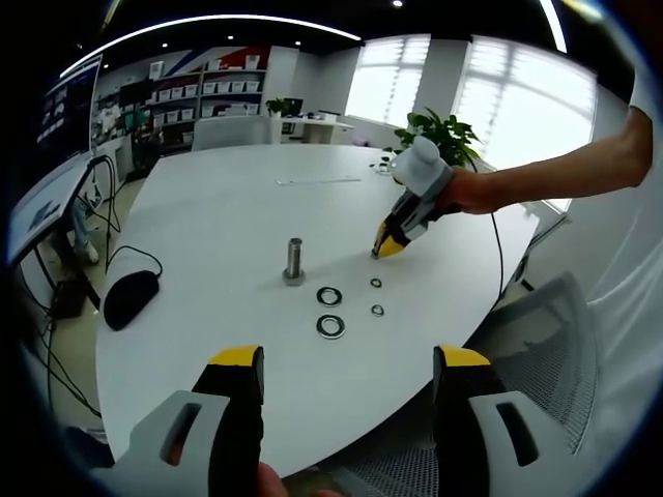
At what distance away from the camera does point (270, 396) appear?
179mm

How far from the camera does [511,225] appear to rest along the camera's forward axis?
82.9 cm

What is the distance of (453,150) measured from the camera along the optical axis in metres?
0.857

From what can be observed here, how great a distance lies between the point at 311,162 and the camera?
84.8cm

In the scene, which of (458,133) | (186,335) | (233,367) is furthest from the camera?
(458,133)

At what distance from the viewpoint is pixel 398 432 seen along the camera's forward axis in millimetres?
170

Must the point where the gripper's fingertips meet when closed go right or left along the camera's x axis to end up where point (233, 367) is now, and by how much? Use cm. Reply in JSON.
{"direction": "left", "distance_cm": 5.2}

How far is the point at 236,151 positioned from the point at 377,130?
3394 millimetres

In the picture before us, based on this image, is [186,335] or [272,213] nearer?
[186,335]

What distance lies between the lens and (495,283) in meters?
0.412

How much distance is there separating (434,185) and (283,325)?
0.895ft

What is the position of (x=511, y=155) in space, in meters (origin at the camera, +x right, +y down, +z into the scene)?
(2.088, -1.205, 1.915)

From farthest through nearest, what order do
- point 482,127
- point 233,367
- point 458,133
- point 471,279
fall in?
1. point 482,127
2. point 458,133
3. point 471,279
4. point 233,367

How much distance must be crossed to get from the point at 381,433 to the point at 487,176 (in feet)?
1.152

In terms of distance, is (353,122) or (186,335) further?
(353,122)

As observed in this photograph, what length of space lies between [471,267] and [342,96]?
16.503 ft

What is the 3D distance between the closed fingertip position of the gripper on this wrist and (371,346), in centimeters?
15.2

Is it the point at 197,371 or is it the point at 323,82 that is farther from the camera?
the point at 323,82

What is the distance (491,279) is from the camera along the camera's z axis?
42.2 centimetres

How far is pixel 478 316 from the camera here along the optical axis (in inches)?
12.64

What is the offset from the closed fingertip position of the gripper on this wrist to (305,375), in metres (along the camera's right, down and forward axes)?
(-0.044, 0.073, 0.092)

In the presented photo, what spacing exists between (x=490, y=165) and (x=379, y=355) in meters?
2.959

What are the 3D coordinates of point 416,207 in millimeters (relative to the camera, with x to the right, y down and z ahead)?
(115, -71, 322)

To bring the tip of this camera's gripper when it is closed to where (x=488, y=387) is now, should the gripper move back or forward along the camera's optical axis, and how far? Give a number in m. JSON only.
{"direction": "back", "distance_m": 0.055}

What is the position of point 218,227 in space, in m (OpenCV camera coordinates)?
(-0.247, -0.051, 0.383)

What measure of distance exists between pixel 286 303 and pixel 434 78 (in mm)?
3668

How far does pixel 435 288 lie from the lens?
362 mm
